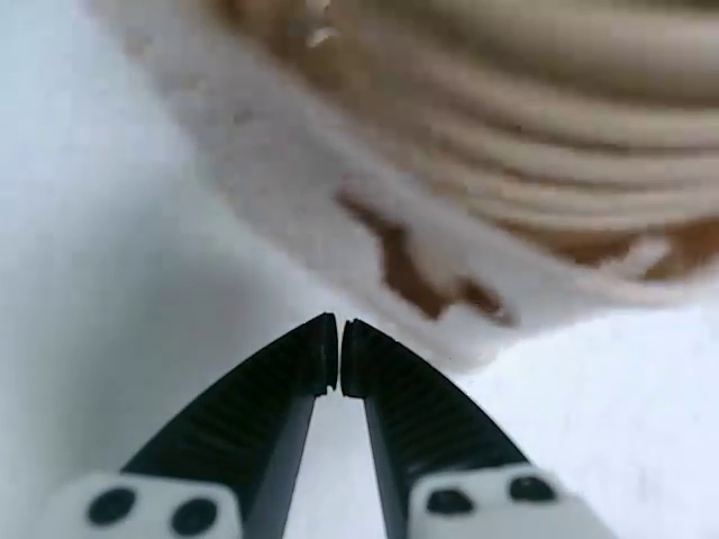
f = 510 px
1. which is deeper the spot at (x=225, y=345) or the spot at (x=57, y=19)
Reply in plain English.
Of the pair the spot at (x=225, y=345) and the spot at (x=57, y=19), the one farther out is the spot at (x=57, y=19).
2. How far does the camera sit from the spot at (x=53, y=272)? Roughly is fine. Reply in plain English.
The spot at (x=53, y=272) has a depth from the camera of 232 millimetres.
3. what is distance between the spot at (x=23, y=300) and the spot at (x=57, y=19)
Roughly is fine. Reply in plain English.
Between the spot at (x=23, y=300) and the spot at (x=57, y=19), the distance is 155 millimetres.
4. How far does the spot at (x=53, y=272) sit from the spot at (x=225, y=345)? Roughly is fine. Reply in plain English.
From the spot at (x=225, y=345) to the spot at (x=53, y=272) it is 89 millimetres.
